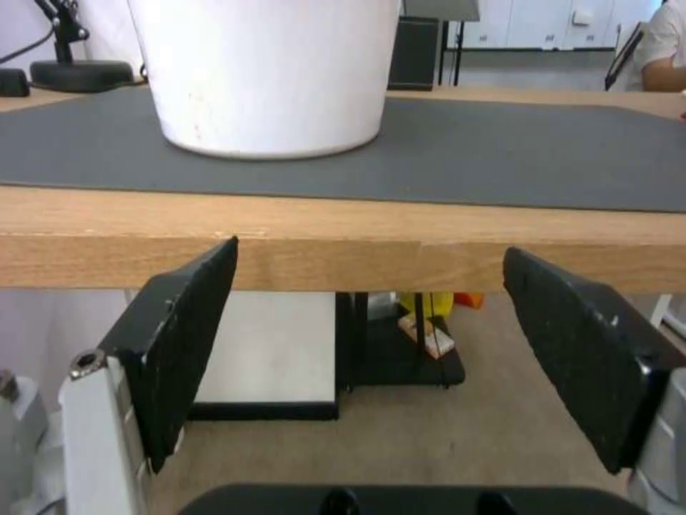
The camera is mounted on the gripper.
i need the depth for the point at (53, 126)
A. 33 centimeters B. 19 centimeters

A

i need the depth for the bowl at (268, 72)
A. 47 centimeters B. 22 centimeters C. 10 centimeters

B

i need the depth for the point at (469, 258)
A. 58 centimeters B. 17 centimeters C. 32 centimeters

B

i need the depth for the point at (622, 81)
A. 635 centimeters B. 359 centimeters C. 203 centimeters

C

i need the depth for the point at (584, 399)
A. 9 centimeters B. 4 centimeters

A

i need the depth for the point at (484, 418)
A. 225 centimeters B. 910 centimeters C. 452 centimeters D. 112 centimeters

D

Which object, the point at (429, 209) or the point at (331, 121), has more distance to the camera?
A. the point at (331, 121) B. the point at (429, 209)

A

